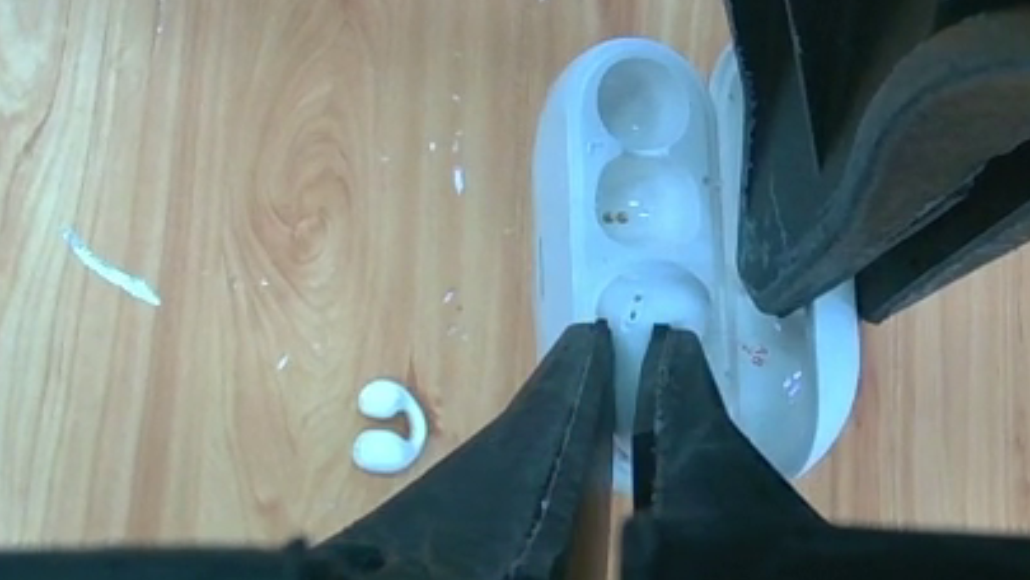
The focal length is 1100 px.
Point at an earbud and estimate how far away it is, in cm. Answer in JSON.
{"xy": [387, 451], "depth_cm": 33.3}
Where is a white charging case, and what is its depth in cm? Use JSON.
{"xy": [642, 131], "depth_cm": 16.1}
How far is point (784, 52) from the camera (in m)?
0.127
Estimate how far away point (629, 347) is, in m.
0.151
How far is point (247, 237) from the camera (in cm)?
33.1
